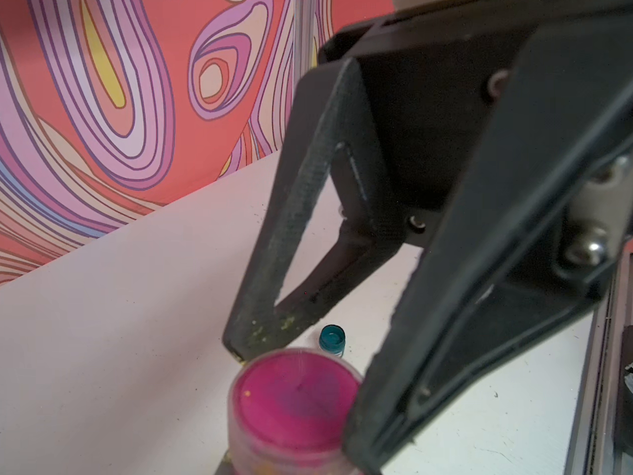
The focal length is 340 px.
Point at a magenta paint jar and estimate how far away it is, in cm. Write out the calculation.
Location: (295, 372)
Edges: (231, 460), (344, 456)
Span in the image = √((344 − 231)² + (460 − 456)²) = 113 px
Physical span ≈ 2.5 cm
Depth = focal length × physical span ÷ span in the image = 340 × 2.5 ÷ 113 = 7.5 cm
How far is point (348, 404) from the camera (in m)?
0.08
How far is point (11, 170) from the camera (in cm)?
47.1
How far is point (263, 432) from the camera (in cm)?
7.1
